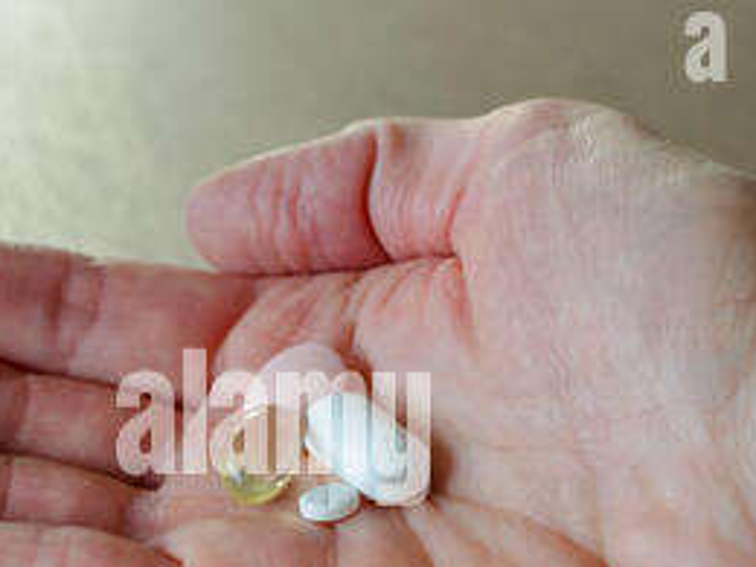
Question: is the white pill near (367, 449) thinner than 0.96 inches across
Answer: Yep.

Question: Looking at the picture, what's the actual width of the yellow capsule near (260, 455) in inches?
Answer: 0.5 inches.

Question: Let me know the depth of the yellow capsule near (260, 455). I need it in inches.
Answer: 13.0 inches.

Question: What would a ruler say the white pill near (367, 449) is, lengthwise in inches?
Answer: 0.8 inches.

